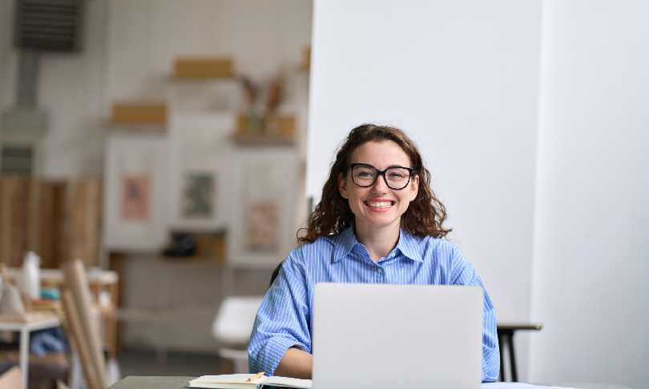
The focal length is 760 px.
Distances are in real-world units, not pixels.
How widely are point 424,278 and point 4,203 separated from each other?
6105 mm

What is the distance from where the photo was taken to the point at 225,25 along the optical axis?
7543 mm

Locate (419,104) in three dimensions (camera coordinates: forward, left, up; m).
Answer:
(2.95, -0.37, 0.35)

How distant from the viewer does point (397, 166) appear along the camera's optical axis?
1.90 meters

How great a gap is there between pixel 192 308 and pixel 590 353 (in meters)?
5.06

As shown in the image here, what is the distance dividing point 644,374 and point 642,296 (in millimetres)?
308

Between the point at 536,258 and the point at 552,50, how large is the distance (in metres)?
0.82

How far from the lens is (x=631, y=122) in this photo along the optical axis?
2.96 metres

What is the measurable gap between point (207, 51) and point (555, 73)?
509cm

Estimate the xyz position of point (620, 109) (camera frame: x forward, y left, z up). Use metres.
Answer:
(2.97, -1.15, 0.33)

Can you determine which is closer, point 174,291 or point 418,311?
point 418,311

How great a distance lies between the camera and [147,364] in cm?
664

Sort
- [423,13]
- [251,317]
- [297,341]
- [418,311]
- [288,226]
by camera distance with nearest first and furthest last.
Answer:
1. [418,311]
2. [297,341]
3. [423,13]
4. [251,317]
5. [288,226]

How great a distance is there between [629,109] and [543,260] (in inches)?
26.6

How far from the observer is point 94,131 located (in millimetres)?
7695

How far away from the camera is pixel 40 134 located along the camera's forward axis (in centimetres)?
768

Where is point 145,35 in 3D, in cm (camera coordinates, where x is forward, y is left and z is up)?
(759, 179, 159)

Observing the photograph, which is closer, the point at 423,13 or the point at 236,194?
the point at 423,13

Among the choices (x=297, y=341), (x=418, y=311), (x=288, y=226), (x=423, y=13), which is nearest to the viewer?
(x=418, y=311)

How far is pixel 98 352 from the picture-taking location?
386 centimetres

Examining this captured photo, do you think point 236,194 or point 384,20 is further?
point 236,194

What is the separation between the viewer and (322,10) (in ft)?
9.80

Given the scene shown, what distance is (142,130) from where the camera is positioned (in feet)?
23.9
